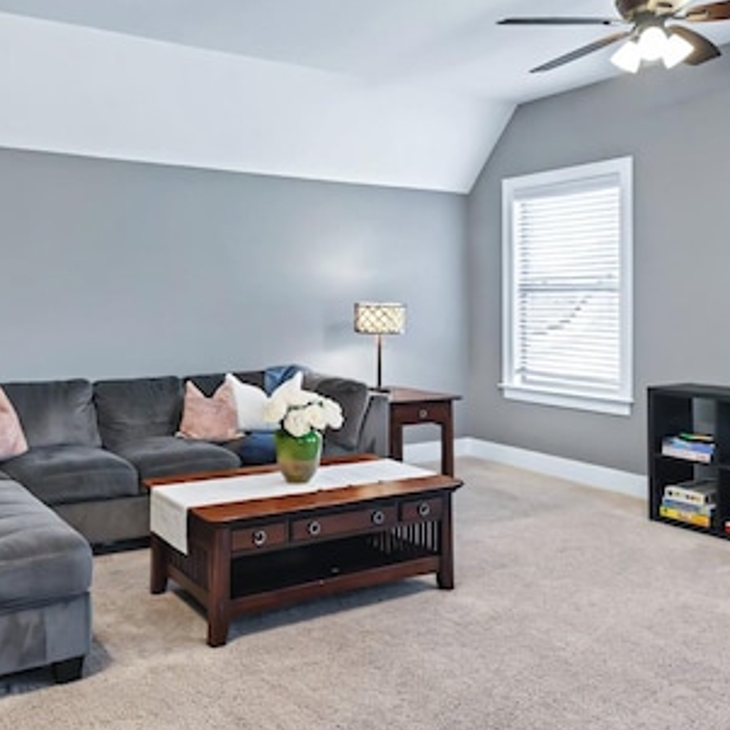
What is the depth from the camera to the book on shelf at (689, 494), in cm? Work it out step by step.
Edge pixels: (663, 492), (715, 493)
Real span across the line of sight ≈ 29.8 cm
Span in pixels = √((715 - 663)² + (493 - 492)²) = 52 px
Focal length ≈ 810 px
Distance from the camera = focal length · real span / span in pixels = 810 · 29.8 / 52 = 464.2 cm
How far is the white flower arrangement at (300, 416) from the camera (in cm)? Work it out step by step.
Edge pixels: (267, 415), (343, 418)
Real span across the line of sight ≈ 33.4 cm
Span in pixels = √((343 - 267)² + (418 - 415)²) = 76 px
Distance from the camera = focal length · real span / span in pixels = 810 · 33.4 / 76 = 356.0 cm
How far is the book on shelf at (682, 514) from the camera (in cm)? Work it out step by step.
Edge pixels: (658, 511), (712, 518)
Real span across the line of sight ≈ 30.8 cm
Span in pixels = √((712 - 658)² + (518 - 511)²) = 54 px
Distance from the camera = focal length · real span / span in pixels = 810 · 30.8 / 54 = 462.0 cm
